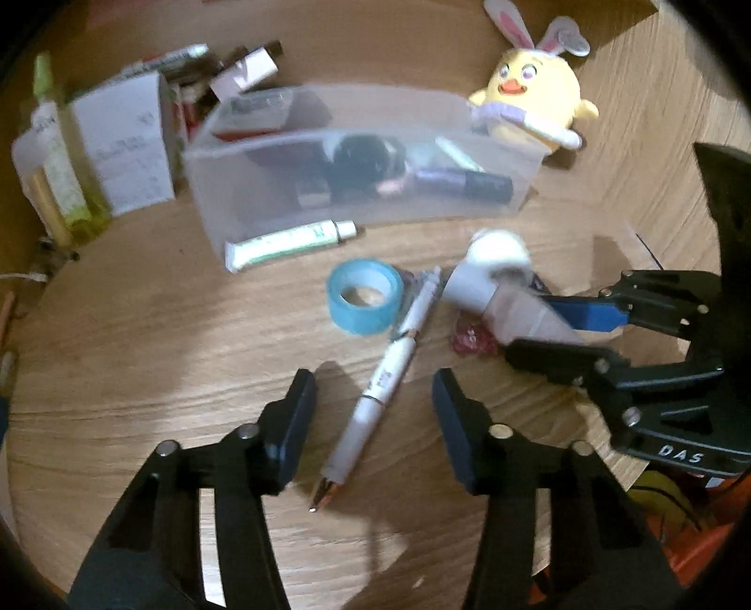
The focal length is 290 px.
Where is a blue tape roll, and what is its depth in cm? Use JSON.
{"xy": [374, 274], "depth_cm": 15.5}
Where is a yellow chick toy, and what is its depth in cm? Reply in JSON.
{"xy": [533, 89], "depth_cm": 25.5}
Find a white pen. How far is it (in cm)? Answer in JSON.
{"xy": [384, 382], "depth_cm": 12.2}
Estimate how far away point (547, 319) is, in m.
0.125
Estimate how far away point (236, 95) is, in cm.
22.2
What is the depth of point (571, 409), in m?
0.127
